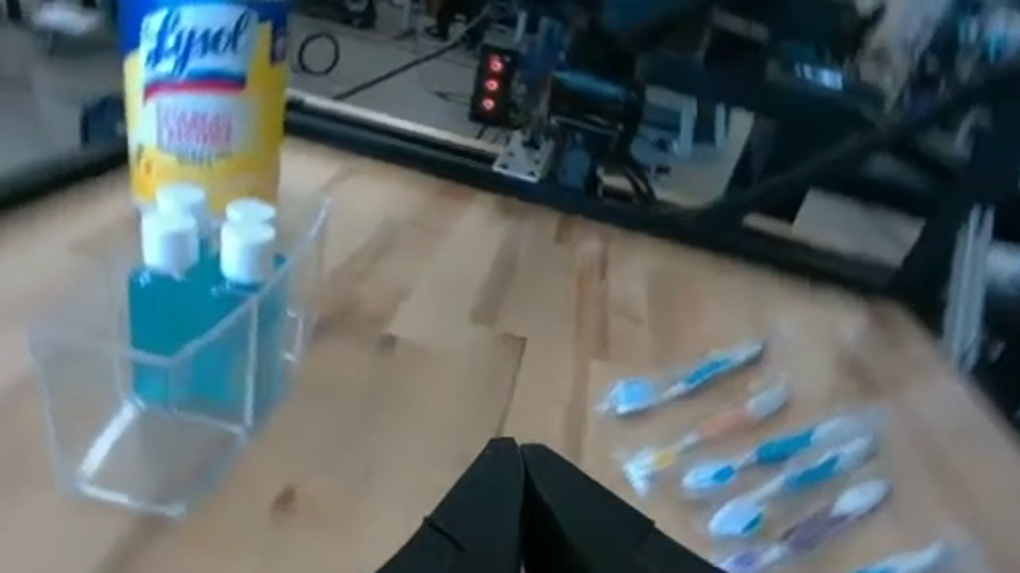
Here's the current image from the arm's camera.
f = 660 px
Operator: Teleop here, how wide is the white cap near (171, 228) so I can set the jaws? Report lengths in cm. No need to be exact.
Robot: approx. 2 centimetres
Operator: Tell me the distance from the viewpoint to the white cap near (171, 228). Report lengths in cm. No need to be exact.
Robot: approx. 27 centimetres
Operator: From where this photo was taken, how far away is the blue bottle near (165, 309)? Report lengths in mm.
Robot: approx. 277 millimetres
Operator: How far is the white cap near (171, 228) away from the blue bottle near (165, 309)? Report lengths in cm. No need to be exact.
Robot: approx. 3 centimetres
